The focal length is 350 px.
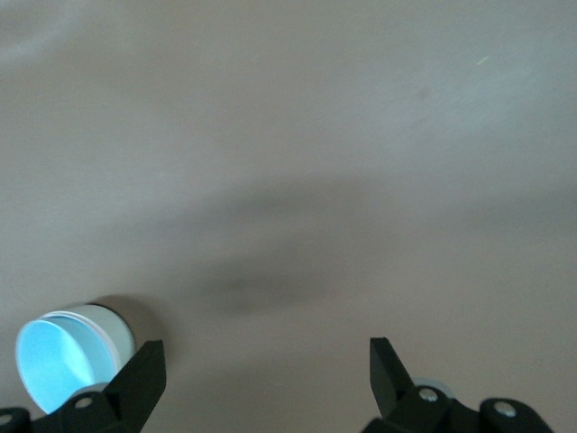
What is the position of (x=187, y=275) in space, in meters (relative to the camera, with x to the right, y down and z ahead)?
(-0.118, 0.066, 0.401)

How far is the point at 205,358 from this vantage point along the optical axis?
413 mm

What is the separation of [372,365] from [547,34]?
32.8 cm

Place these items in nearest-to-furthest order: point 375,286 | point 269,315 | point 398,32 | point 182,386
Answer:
1. point 398,32
2. point 375,286
3. point 269,315
4. point 182,386

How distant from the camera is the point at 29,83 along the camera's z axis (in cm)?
40.0

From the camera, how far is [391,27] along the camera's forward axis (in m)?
0.321

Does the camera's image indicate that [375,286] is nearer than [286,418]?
Yes

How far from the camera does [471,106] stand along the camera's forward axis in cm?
31.9

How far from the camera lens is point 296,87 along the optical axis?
345mm

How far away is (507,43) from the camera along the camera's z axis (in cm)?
30.6

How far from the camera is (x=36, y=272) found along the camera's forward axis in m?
0.435

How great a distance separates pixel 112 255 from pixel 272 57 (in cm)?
29.1

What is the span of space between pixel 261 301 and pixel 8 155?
13.96 inches

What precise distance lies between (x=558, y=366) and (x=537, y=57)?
29.3cm

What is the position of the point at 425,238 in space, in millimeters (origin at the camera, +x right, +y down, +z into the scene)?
(134, 20, 345)

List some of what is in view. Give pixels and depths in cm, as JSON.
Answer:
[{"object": "white outer wall", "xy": [115, 331], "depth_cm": 40.7}]

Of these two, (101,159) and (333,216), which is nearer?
(333,216)

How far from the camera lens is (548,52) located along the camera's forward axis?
301mm
